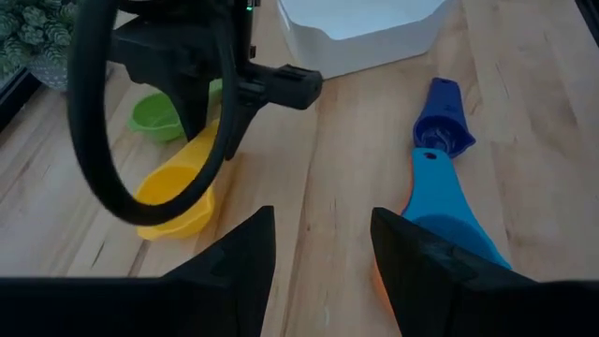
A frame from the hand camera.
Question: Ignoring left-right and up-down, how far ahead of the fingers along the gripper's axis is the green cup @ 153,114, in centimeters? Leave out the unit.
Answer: 25.5

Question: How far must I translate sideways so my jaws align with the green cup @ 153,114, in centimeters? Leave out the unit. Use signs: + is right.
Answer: -18.3

